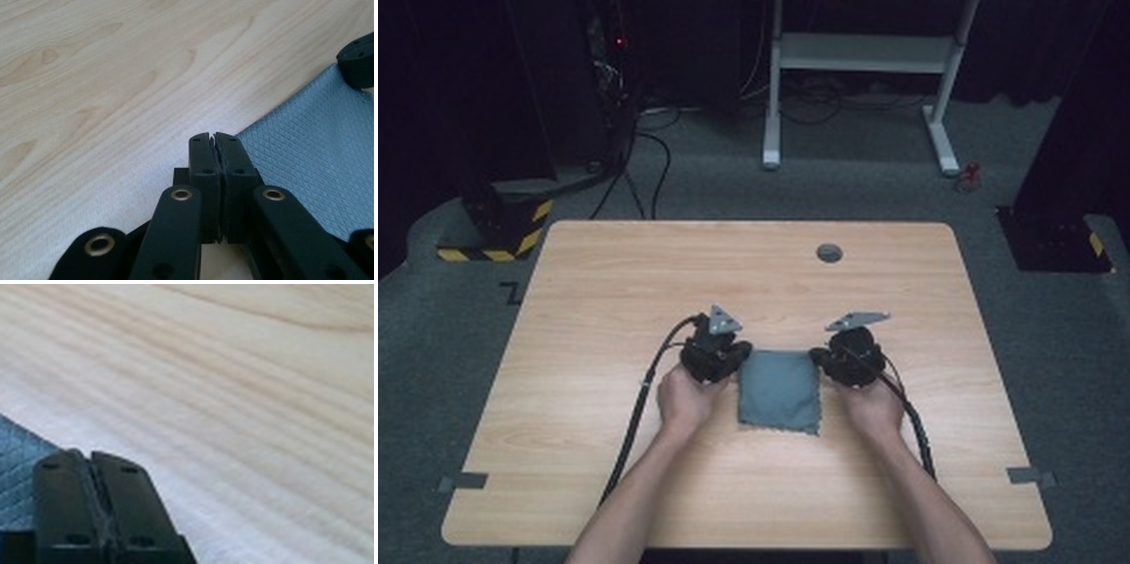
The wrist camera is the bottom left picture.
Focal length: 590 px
Q: What depth does the camera see point (x=286, y=492) at?
A: Approx. 135 millimeters.
Q: Estimate the camera's range to point (x=307, y=352).
A: Approx. 156 millimeters.
Q: Straight-line distance, point (x=84, y=444) to point (x=117, y=328)?
A: Approx. 35 millimeters.
Q: Give me the direct distance from point (x=307, y=352) to point (x=286, y=492).
A: Approx. 39 millimeters.
Q: Is point (x=89, y=296) or point (x=84, y=444) the nearer one?
A: Point (x=84, y=444).
Q: Where along the depth axis is point (x=15, y=382), counting from the camera?
A: Approx. 141 millimeters.
Q: how far point (x=15, y=382) from point (x=89, y=296)
A: Approx. 34 millimeters.
Q: depth of point (x=117, y=328)
A: Approx. 154 millimeters.
